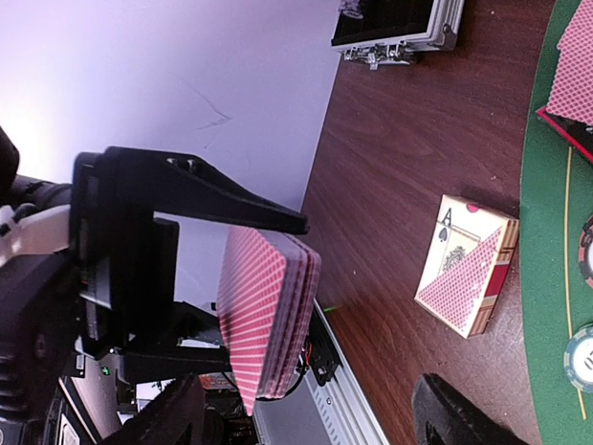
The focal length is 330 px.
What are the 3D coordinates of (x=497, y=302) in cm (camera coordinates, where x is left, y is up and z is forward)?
(-14.5, -5.8, 19.9)

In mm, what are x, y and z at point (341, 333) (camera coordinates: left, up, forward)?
(-59, -146, 407)

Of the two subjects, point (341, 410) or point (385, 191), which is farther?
point (341, 410)

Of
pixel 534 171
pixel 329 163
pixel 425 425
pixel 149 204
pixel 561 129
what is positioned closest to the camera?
pixel 425 425

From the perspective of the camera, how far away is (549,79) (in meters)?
0.154

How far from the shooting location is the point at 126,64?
0.417 m

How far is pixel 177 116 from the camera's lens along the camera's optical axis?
484 mm

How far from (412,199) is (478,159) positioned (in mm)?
86

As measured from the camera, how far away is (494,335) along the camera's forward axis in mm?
196

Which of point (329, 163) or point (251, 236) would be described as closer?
point (251, 236)

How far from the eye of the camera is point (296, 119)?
0.535m

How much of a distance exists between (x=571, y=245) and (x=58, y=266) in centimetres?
24.9

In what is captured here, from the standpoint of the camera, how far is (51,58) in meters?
0.366

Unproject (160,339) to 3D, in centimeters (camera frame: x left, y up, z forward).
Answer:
(6.8, -5.8, 14.5)

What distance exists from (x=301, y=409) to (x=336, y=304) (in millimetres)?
232

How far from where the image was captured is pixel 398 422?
11.01 inches

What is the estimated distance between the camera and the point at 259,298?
0.114 m

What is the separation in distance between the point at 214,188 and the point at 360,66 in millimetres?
351

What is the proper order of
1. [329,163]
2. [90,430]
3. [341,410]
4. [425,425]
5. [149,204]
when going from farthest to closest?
[90,430] > [329,163] > [341,410] > [149,204] > [425,425]

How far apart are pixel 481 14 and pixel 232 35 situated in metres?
0.366

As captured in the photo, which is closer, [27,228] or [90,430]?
[27,228]

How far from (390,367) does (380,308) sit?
65mm

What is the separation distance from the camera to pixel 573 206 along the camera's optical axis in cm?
14.5
